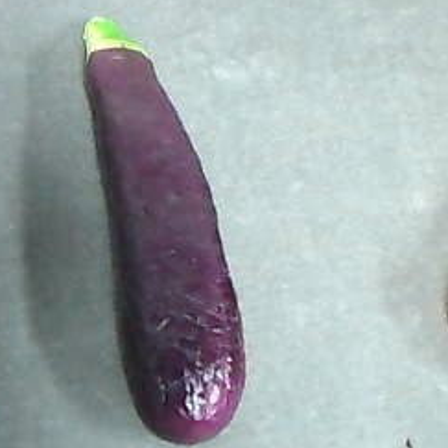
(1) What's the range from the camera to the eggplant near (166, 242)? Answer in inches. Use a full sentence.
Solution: From the lens, the eggplant near (166, 242) is about 11.2 inches away.
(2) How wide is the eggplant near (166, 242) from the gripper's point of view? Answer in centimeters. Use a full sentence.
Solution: The physical width of the eggplant near (166, 242) comes out to 3.8 centimeters.
